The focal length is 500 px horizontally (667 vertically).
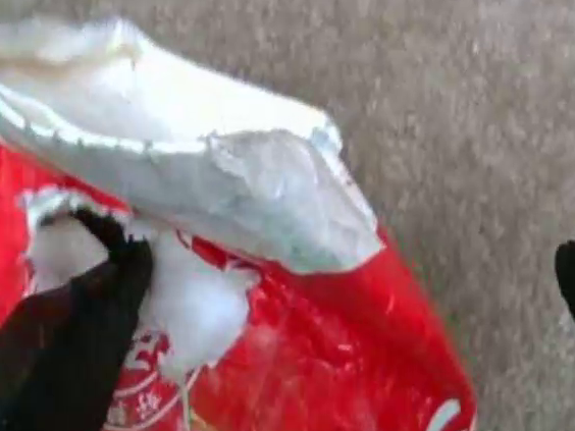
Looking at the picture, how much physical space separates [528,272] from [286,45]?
0.084 m

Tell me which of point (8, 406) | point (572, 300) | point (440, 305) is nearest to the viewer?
point (8, 406)

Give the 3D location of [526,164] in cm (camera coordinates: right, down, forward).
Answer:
(6.9, -1.1, 14.0)

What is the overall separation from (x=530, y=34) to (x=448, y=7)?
0.082 feet

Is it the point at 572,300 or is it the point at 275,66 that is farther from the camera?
the point at 275,66

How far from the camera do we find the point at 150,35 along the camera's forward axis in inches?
6.02

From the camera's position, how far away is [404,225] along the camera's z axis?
0.138m

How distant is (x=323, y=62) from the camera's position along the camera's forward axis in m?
0.147

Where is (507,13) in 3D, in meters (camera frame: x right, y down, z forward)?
(0.065, -0.045, 0.147)

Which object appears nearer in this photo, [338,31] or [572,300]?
[572,300]

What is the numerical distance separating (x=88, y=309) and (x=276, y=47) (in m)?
0.080

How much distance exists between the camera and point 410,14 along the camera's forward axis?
0.148m

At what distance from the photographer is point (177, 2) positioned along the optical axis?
0.153 metres

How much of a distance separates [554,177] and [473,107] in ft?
0.090

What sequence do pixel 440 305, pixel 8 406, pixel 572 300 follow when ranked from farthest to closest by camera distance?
pixel 440 305 → pixel 572 300 → pixel 8 406

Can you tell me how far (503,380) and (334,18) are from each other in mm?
91

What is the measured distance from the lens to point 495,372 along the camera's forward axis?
130 millimetres

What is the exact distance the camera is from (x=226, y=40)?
0.150 meters

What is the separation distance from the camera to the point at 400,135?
0.142m

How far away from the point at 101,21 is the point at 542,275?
14.0 centimetres

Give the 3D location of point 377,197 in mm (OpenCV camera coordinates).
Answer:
(26, -4, 140)

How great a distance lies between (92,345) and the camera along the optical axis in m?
0.098
